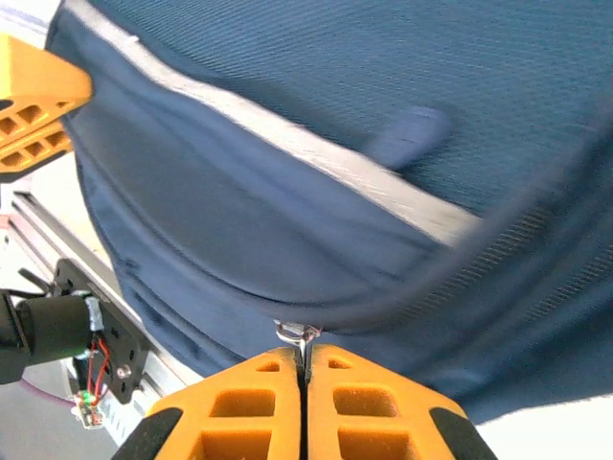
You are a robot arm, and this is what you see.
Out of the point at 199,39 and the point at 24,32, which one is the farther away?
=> the point at 24,32
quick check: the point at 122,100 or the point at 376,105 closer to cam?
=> the point at 376,105
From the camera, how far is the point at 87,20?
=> 18.9 centimeters
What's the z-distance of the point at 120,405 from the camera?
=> 37.1 centimeters
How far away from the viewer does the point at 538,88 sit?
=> 10.0 centimeters
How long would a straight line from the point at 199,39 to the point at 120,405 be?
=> 35.9 centimeters
